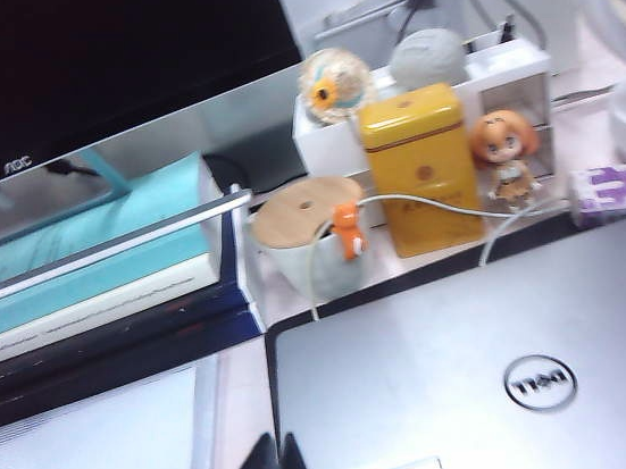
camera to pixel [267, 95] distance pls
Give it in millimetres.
643
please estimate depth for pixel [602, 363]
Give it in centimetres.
30
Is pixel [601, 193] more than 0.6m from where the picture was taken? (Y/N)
N
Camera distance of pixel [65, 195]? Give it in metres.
0.59
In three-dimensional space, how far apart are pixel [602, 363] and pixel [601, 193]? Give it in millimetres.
170
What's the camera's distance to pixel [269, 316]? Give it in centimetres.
48
